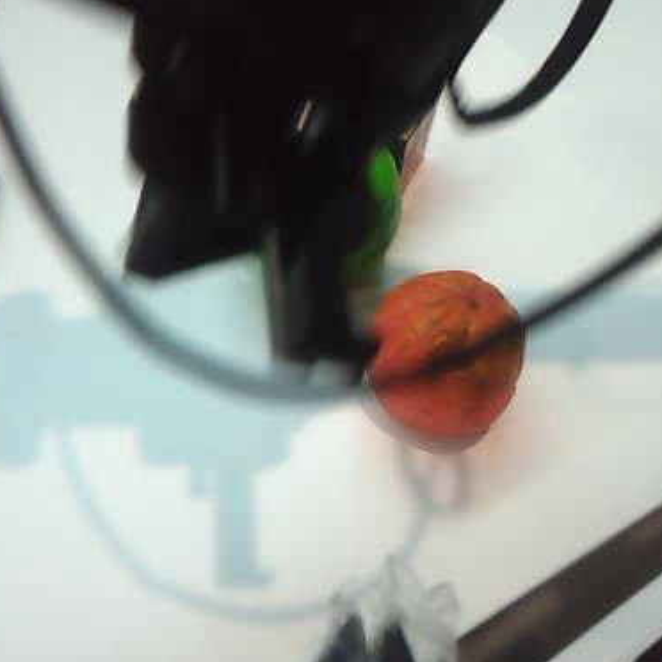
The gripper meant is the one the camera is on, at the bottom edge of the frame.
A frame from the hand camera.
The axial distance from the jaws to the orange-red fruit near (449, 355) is 22 centimeters.
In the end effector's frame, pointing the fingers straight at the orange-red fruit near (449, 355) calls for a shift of 1 centimeter right and 9 centimeters down.
